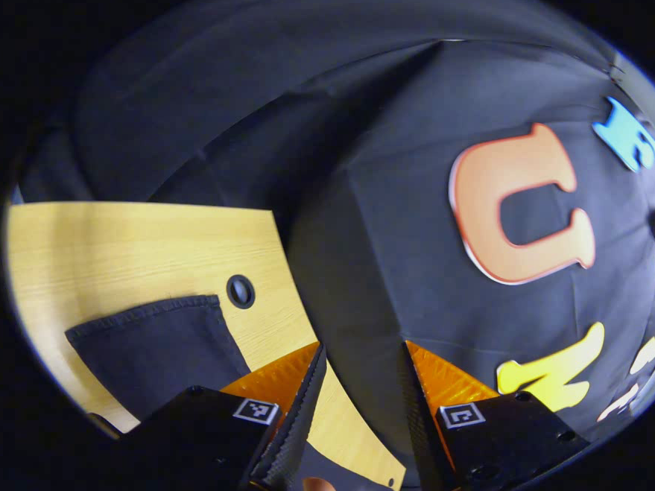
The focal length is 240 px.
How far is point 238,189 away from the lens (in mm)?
551

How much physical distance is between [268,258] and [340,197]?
0.177m

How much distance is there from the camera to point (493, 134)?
0.290 metres

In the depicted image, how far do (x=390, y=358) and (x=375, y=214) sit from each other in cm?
29.4

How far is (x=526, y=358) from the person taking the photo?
0.280 metres

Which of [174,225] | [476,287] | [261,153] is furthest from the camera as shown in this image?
[261,153]

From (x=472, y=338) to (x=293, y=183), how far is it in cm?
46.5

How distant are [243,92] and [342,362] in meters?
0.656

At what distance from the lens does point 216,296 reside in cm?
28.4

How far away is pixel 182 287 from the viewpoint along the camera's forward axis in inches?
9.73

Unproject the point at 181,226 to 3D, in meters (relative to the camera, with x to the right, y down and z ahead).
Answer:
(-0.195, -0.029, 0.274)

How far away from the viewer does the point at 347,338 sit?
1.378ft

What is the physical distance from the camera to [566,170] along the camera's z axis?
9.25 inches

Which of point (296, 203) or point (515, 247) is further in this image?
point (296, 203)

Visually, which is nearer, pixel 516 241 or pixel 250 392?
pixel 250 392

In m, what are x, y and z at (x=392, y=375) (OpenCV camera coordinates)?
(0.115, 0.287, 0.388)

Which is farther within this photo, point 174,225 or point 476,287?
point 476,287

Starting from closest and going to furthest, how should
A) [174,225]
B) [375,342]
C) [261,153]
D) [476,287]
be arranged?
[174,225] → [476,287] → [375,342] → [261,153]

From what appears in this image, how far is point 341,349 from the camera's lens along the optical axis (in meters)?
0.432

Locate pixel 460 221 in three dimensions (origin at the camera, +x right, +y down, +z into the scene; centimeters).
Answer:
(20.1, -4.4, 32.4)

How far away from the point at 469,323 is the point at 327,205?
1.094ft

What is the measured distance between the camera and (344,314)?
0.414m

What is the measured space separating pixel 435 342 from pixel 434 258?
0.169 m
